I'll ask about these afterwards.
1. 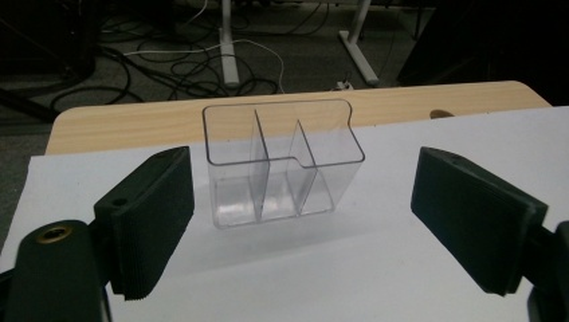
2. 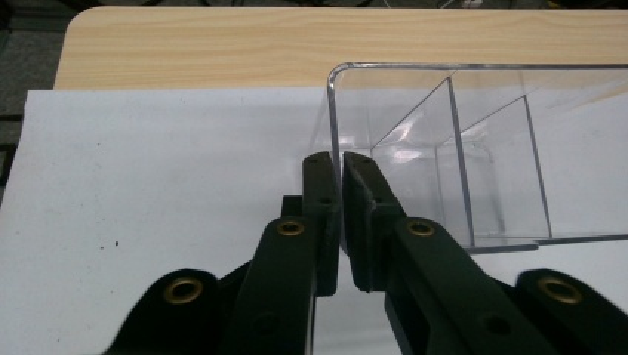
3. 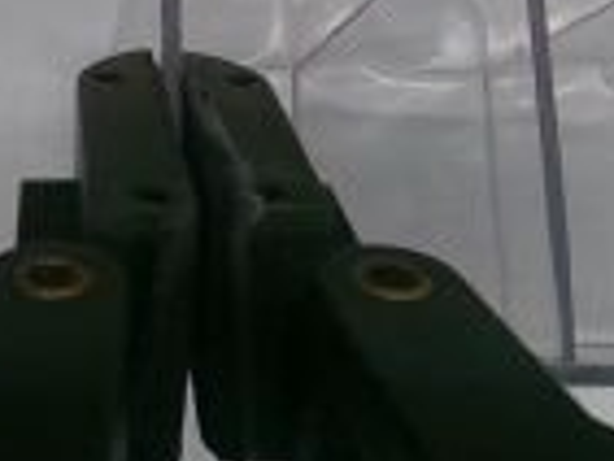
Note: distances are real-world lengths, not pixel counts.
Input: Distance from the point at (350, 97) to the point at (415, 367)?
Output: About 153 mm.
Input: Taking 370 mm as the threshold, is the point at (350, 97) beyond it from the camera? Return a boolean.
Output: False
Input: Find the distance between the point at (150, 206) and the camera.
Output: About 84 mm.
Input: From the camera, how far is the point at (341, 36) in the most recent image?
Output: About 207 mm.
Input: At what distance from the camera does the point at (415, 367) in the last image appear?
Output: About 70 mm.
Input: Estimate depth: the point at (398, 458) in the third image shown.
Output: About 66 mm.
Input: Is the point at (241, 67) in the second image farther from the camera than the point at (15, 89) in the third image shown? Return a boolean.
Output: True
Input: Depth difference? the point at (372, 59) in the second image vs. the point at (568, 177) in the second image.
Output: About 43 mm.
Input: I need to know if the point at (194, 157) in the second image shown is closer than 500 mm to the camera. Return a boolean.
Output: True
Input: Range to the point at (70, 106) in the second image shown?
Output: About 202 mm.
